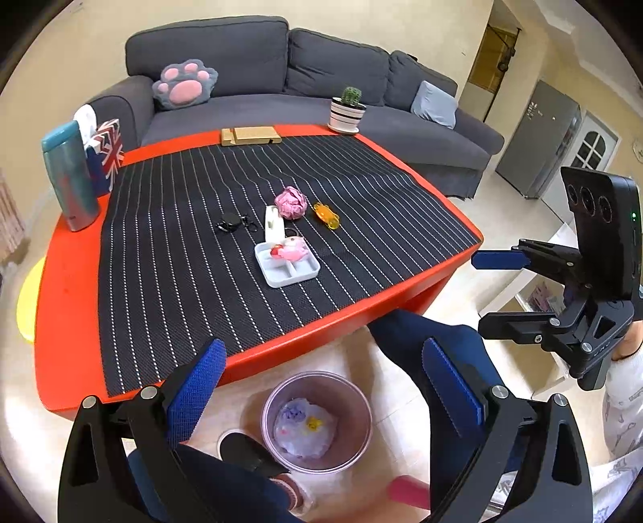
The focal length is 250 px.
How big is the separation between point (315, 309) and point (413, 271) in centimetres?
14.3

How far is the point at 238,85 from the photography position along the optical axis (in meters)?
0.870

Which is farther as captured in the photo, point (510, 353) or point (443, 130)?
point (443, 130)

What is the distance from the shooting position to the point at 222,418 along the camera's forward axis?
518 mm

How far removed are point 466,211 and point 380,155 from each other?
4.287 ft

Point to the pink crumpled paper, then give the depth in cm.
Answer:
(290, 202), 29.3 cm

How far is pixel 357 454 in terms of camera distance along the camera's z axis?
361 mm

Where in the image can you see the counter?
(68,281)

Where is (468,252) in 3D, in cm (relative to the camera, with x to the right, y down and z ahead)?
(24.6, -3.4, 36.9)

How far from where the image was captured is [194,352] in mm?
184

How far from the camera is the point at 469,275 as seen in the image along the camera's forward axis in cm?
105.8

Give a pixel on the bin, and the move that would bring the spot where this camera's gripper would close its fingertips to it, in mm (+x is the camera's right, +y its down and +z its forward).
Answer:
[316, 421], offset (-17, 335, 406)

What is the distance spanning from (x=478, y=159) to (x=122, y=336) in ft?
6.150

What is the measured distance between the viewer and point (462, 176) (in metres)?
1.400

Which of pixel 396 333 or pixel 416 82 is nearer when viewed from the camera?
pixel 396 333

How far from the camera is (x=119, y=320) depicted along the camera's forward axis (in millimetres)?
178

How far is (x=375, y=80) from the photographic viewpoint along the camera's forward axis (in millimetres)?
1112

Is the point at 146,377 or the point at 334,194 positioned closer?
the point at 146,377

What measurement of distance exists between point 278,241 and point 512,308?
96.4cm

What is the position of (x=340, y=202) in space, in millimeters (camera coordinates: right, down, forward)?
(25, -107, 368)
